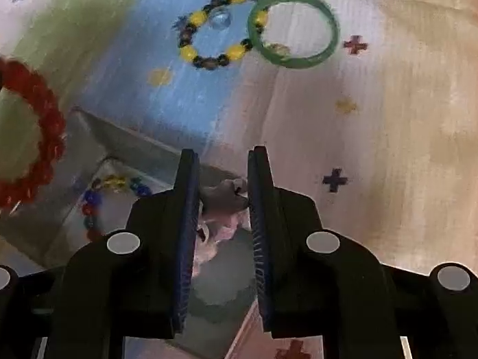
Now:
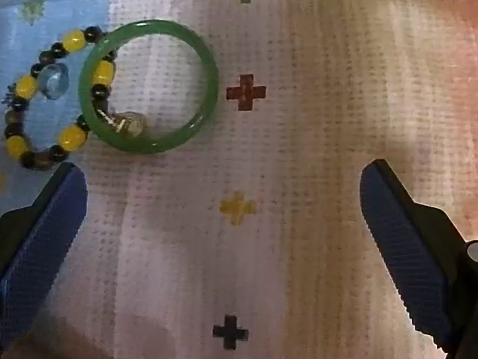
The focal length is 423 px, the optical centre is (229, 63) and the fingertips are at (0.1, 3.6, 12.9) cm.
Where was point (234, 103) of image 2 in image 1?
[347, 50]
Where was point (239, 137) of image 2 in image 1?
[349, 69]
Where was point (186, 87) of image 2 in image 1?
[317, 36]
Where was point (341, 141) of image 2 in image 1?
[411, 82]
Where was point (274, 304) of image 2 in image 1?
[365, 166]
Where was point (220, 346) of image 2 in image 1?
[326, 189]
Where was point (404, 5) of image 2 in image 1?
[455, 14]
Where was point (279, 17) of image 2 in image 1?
[379, 7]
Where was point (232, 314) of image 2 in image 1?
[338, 167]
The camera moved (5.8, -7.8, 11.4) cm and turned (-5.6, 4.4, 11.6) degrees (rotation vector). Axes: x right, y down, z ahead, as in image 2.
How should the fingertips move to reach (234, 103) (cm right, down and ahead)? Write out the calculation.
Match in image 1: (347, 50)
Lens distortion: small
With the camera's turn undone = (347, 50) rotated by (5.6, -4.4, -11.6) degrees = (305, -11)
Parallax in y = -11 − 103 = -114 px
Pixels from centre = -11 − 63 = -74 px
Depth = (focal length × move down − pixels from centre × move ahead) / parallax = (423 × (-7.8) − (-74) × 11.4) / (-114) = (-3299.4 − (-843.6)) / (-114) = -2455.8 / (-114) = 21.5 cm
Right of the camera = (x − centre x) × depth / focal length = (234 − 229) × 21.5 / 423 = 0.3 cm
Down from the camera = (y − centre y) × depth / focal length = (103 − 63) × 21.5 / 423 = 2.0 cm
From the fingertips = (right, down, depth) − fingertips = (0.3, 2.0, 21.5) − (0.1, 3.6, 12.9) = (0.2, -1.6, 8.6) cm
Between the fingers? no
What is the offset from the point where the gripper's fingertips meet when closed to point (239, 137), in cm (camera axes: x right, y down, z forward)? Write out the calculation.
Match in image 1: (349, 69)
Lens distortion: small
With the camera's turn undone = (349, 69) rotated by (5.6, -4.4, -11.6) degrees = (310, 7)
Parallax in y = 7 − 137 = -130 px
Pixels from centre = 7 − 63 = -56 px
Depth = (focal length × move down − pixels from centre × move ahead) / parallax = (423 × (-7.8) − (-56) × 11.4) / (-130) = (-3299.4 − (-638.4)) / (-130) = -2661 / (-130) = 20.5 cm
Right of the camera = (x − centre x) × depth / focal length = (239 − 229) × 20.5 / 423 = 0.5 cm
Down from the camera = (y − centre y) × depth / focal length = (137 − 63) × 20.5 / 423 = 3.6 cm
From the fingertips = (right, down, depth) − fingertips = (0.5, 3.6, 20.5) − (0.1, 3.6, 12.9) = (0.4, 0.0, 7.6) cm
Between the fingers? no
